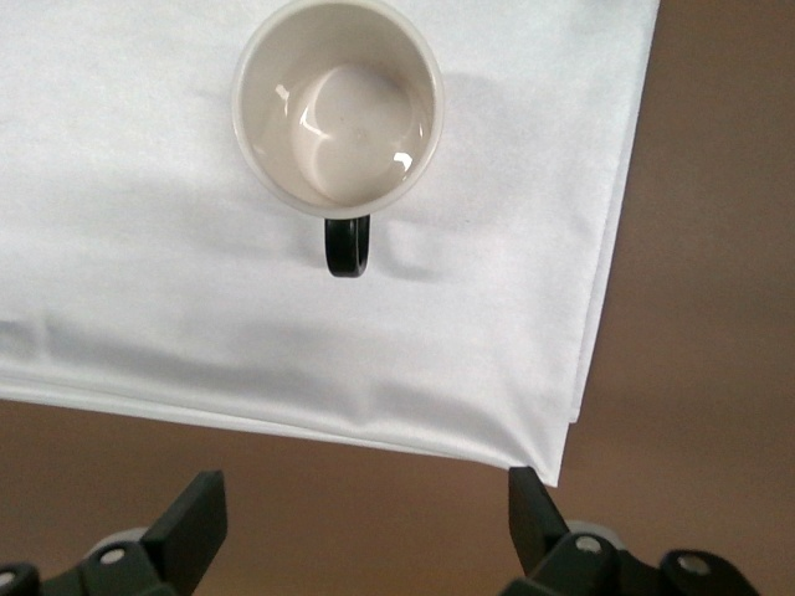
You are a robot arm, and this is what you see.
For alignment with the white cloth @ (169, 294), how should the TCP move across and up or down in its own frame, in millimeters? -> left: 138 and up: 46
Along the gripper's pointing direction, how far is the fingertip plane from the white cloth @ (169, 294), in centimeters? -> 15.5
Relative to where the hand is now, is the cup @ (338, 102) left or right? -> left
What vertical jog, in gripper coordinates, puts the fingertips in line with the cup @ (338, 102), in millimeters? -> up: 164
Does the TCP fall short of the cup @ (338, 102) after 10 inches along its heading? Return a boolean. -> false
